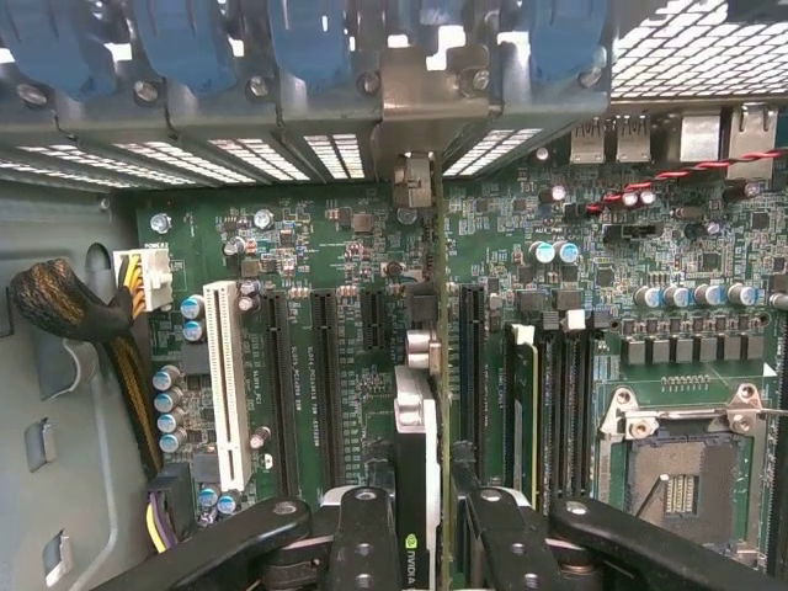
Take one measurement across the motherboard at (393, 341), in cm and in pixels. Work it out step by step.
Actual span: about 27.5 cm
Edge pixels: (150, 323), (779, 372)
Span in pixels = sqrt((779 - 150)^2 + (372 - 323)^2) = 631 px
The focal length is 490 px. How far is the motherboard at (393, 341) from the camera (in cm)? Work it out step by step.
Distance = focal length * actual span / span in pixels = 490 * 27.5 / 631 = 21.4 cm
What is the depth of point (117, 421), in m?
0.191
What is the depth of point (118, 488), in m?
0.189
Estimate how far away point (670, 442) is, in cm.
21.4
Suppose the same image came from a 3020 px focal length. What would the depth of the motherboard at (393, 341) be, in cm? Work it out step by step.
Distance = focal length * actual span / span in pixels = 3020 * 27.5 / 631 = 131.6 cm
